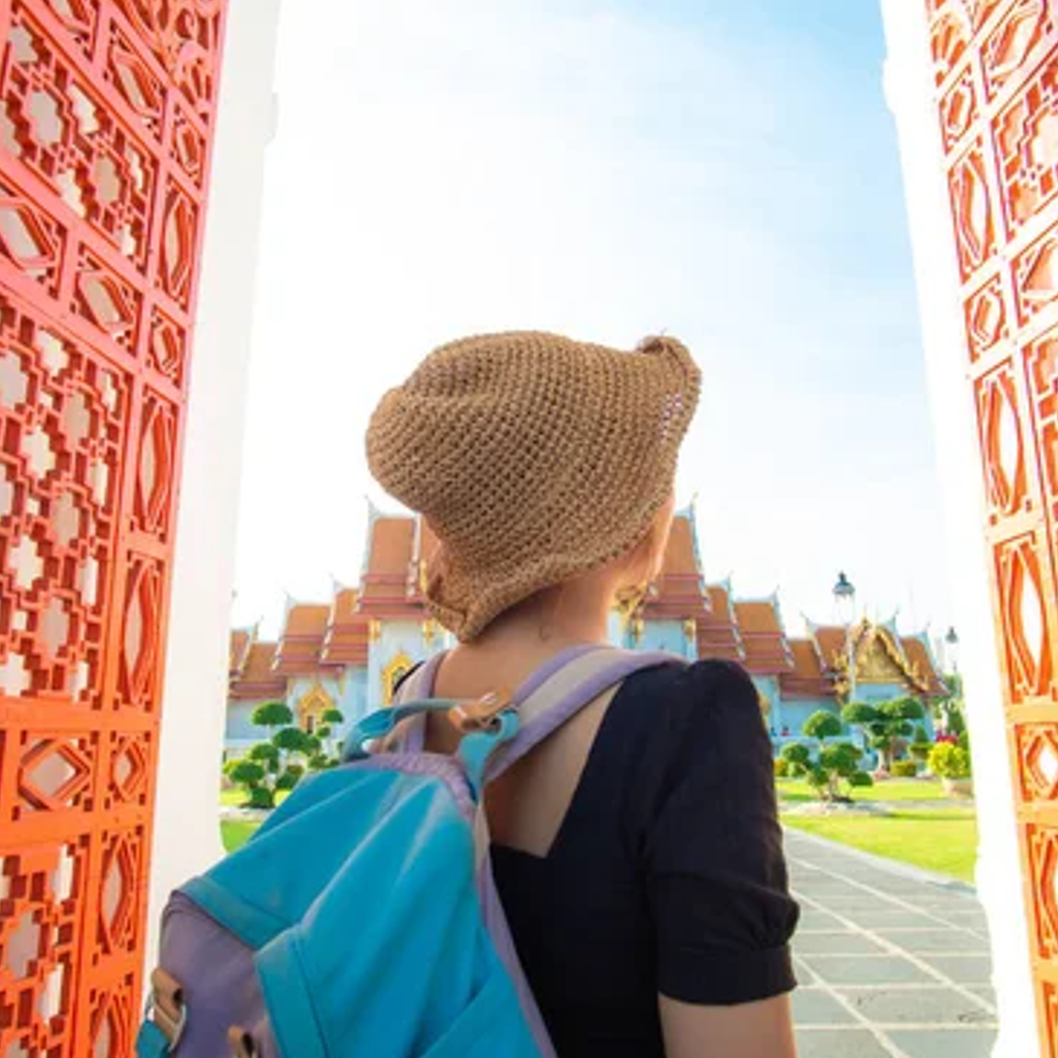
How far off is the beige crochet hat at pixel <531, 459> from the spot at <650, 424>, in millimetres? 103mm
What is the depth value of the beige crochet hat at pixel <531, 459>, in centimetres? 91.1cm
